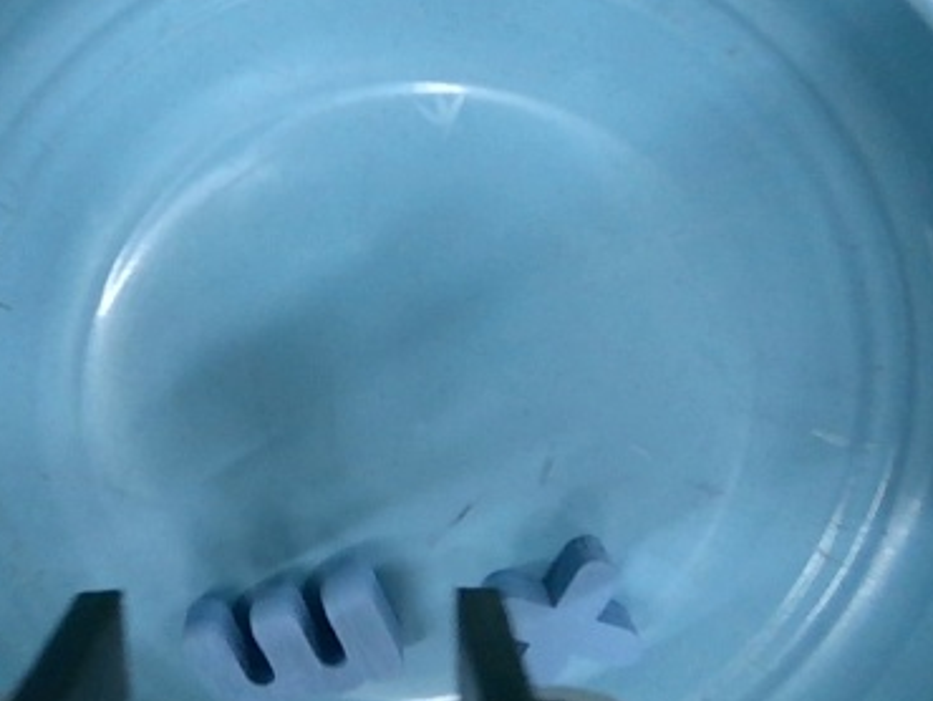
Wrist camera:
Query: My fingers vs the blue plate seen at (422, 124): how far apart, left to right, in m? Roughly is fine. Reply in plain English.
Result: 0.02 metres right, roughly.
Query: How far ahead of your fingertips is the blue letter, counting only the way the gripper faces, in m? Roughly is fine. Reply in plain English.
Result: Around 0.01 metres to go.
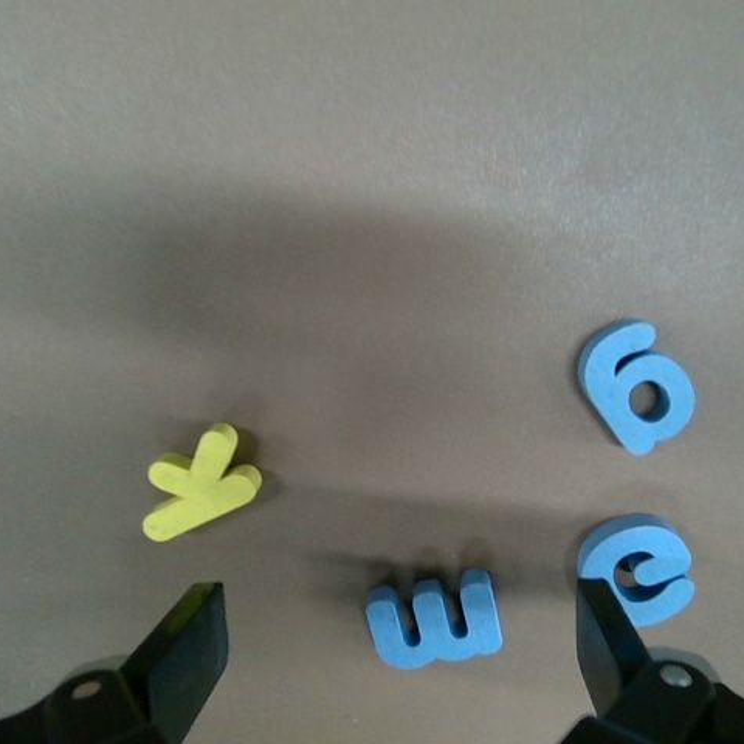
Query: My fingers vs the blue letter: how far apart, left to right, in m? Roughly is fine. Reply in plain English.
Result: 0.01 metres right, roughly.
